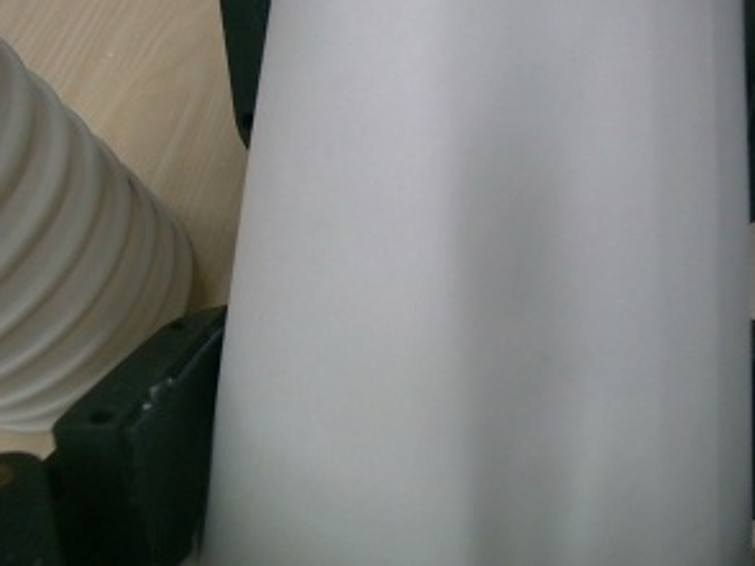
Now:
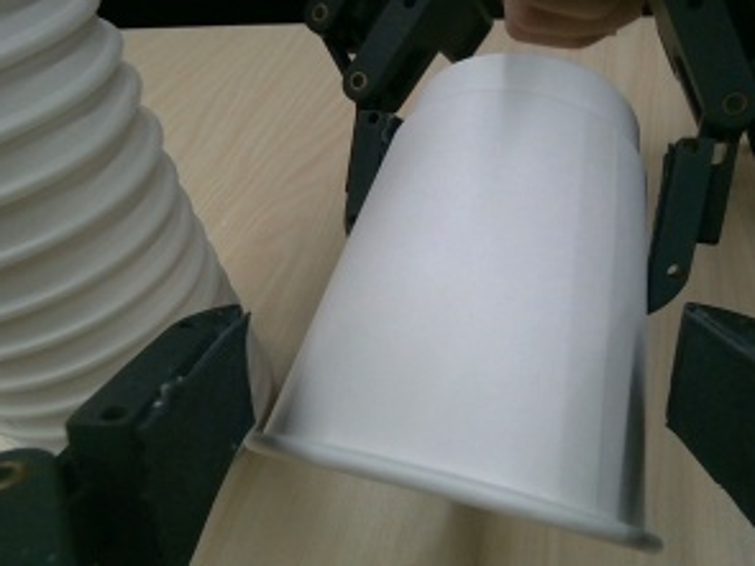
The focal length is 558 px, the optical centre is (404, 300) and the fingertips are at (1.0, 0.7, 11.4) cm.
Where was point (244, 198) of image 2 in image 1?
[131, 18]
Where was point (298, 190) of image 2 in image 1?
out of view
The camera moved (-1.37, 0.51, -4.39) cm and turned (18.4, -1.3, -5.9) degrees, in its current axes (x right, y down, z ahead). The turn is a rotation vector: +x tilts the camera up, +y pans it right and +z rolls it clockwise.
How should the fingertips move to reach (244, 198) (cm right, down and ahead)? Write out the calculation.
Same point in image 1: (131, 18)
Lens distortion: small
Corrected for the turn = (131, 18) rotated by (-18.4, 1.3, 5.9) degrees = (192, 197)
Parallax in x = 192 - 244 = -52 px
Pixels from centre = 192 - 404 = -212 px
Depth = (focal length * move right - pixels from centre * move ahead) / parallax = (558 * (-1.37) - (-212) * (-4.39)) / (-52) = (-764.46 - 930.68) / (-52) = -1695.14 / (-52) = 32.6 cm
Right of the camera = (x - centre x) * depth / focal length = (244 - 404) * 32.6 / 558 = -9.3 cm
Down from the camera = (y - centre y) * depth / focal length = (198 - 300) * 32.6 / 558 = -6.0 cm
From the fingertips = (right, down, depth) - fingertips = (-9.3, -6.0, 32.6) - (1.0, 0.7, 11.4) = (-10.3, -6.7, 21.2) cm
Between the fingers? no
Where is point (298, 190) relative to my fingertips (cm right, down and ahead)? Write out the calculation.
Same point in image 1: out of view, so can't triangulate
Depth ~ 32.8 cm
Right of the camera = (x - centre x) * depth / focal length = (298 - 404) * 32.8 / 558 = -6.2 cm
Down from the camera = (y - centre y) * depth / focal length = (190 - 300) * 32.8 / 558 = -6.5 cm
From the fingertips = (right, down, depth) - fingertips = (-6.2, -6.5, 32.8) - (1.0, 0.7, 11.4) = (-7.2, -7.2, 21.4) cm
Between the fingers? no
